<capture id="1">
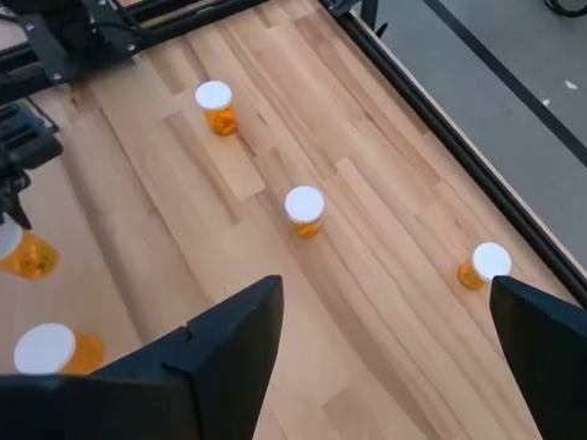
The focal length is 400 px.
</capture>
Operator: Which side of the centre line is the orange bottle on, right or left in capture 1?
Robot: left
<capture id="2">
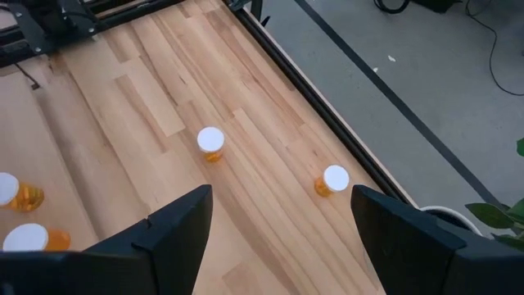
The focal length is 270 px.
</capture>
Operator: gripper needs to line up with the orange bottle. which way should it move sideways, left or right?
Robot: left
